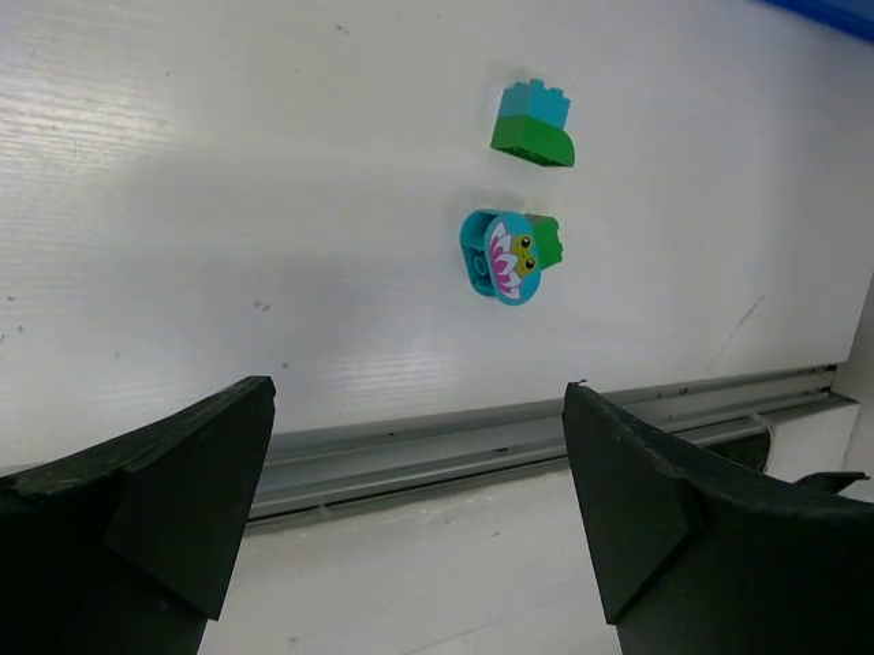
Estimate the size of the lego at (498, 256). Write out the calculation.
Actual span ≈ 6.4 cm
Opposite edges: (462, 253), (556, 263)
Span in the image = √((556 - 462)² + (263 - 253)²) = 95 px
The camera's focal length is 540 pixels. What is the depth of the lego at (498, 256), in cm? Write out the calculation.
Distance from the camera = focal length · actual span / span in the image = 540 · 6.4 / 95 = 36.4 cm
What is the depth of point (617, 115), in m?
0.398
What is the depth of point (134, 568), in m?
0.083
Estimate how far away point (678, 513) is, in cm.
7.8
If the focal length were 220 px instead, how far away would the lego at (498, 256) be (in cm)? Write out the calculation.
Distance from the camera = focal length · actual span / span in the image = 220 · 6.4 / 95 = 14.8 cm
